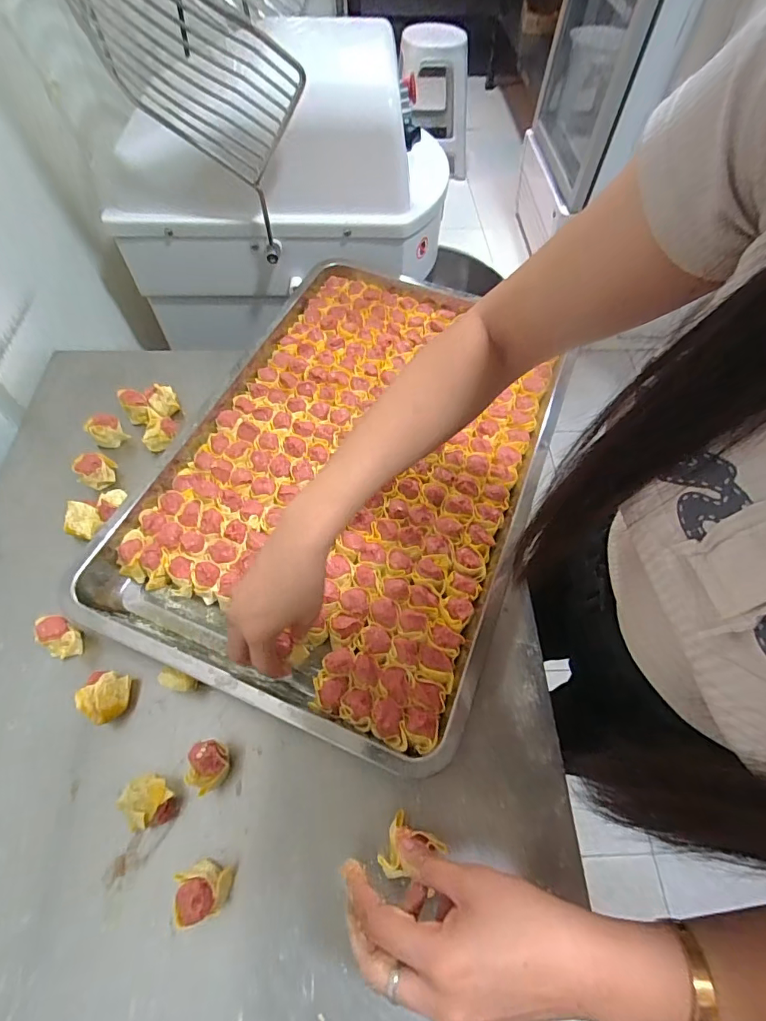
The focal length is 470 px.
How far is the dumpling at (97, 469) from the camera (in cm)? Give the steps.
Opposite edges: (72, 469), (116, 469)
Real span ≈ 5.2 cm
Span in pixels = 116 - 72 = 44 px
Depth = focal length × real span / span in pixels = 470 × 5.2 / 44 = 55.5 cm
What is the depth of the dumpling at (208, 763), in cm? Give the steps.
Opposite edges: (208, 739), (208, 792)
Real span ≈ 4.5 cm
Span in pixels = 792 - 739 = 53 px
Depth = focal length × real span / span in pixels = 470 × 4.5 / 53 = 39.9 cm
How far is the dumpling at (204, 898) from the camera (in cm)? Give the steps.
Opposite edges: (206, 858), (205, 920)
Real span ≈ 4.7 cm
Span in pixels = √((206 - 205)² + (920 - 858)²) = 62 px
Depth = focal length × real span / span in pixels = 470 × 4.7 / 62 = 35.6 cm
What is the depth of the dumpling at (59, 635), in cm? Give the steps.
Opposite edges: (37, 618), (79, 656)
Real span ≈ 5.4 cm
Span in pixels = √((79 - 37)² + (656 - 618)²) = 57 px
Depth = focal length × real span / span in pixels = 470 × 5.4 / 57 = 44.5 cm
